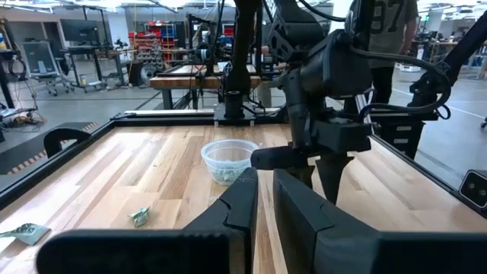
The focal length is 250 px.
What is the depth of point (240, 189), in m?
0.08
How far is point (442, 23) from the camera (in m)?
4.05
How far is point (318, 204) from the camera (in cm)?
7.3
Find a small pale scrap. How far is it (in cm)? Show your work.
Location: (29, 232)
Edge pixels: (22, 241), (27, 223)
Size in pixels = √((27 − 22)² + (241 − 223)²) = 19 px
Actual size ≈ 2.5 cm
Distance from the camera = focal length × actual size / size in pixels = 250 × 2.5 / 19 = 32.9 cm
